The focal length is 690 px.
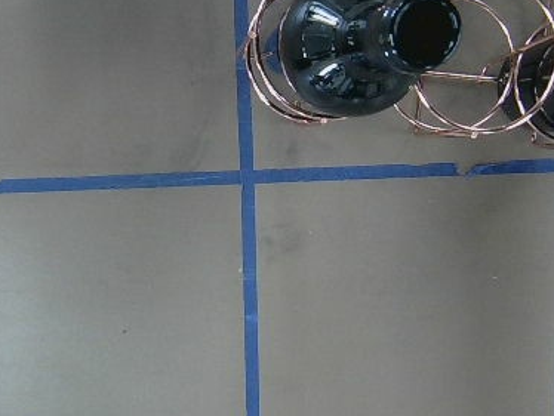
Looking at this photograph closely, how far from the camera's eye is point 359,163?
1.662 ft

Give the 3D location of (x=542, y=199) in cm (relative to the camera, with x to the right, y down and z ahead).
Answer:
(19.7, -0.7, 52.6)

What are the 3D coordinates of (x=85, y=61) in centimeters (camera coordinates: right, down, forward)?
(-13.4, -10.3, 47.7)

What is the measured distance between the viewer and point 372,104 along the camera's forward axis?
344mm

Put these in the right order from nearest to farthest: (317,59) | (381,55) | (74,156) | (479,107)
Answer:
(381,55) < (317,59) < (74,156) < (479,107)

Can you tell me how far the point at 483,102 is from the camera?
51.3 centimetres

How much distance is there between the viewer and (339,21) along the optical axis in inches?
12.79

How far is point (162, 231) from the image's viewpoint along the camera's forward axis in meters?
0.494

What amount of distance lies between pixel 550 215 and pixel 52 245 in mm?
367

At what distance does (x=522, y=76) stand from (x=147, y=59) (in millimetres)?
255

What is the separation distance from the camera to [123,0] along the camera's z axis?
47.6cm

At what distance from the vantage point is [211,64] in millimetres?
487

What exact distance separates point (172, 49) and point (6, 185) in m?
0.152

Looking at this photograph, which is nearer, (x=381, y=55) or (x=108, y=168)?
(x=381, y=55)

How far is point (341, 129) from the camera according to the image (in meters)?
0.503

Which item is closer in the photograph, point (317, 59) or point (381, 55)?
point (381, 55)

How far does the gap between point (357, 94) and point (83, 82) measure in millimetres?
226

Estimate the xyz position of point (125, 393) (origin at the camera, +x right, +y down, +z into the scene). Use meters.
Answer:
(-0.112, 0.137, 0.502)

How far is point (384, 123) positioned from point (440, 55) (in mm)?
250

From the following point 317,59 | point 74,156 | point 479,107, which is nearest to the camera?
point 317,59

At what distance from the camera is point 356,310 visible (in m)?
0.516

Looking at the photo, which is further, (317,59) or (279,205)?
(279,205)

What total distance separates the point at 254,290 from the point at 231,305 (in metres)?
0.020
